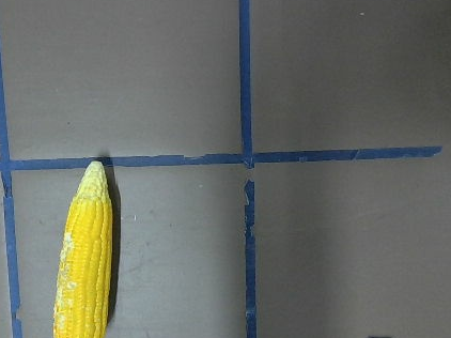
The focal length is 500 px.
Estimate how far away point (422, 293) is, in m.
0.49
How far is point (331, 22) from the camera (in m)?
0.46
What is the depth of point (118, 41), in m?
0.47
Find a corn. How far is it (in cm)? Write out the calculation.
Location: (81, 297)
Edge pixels: (60, 256), (110, 260)
Span in pixels = √((110 - 60)² + (260 - 256)²) = 50 px
Actual span ≈ 4.6 cm
Depth = focal length × actual span / span in pixels = 500 × 4.6 / 50 = 46.0 cm
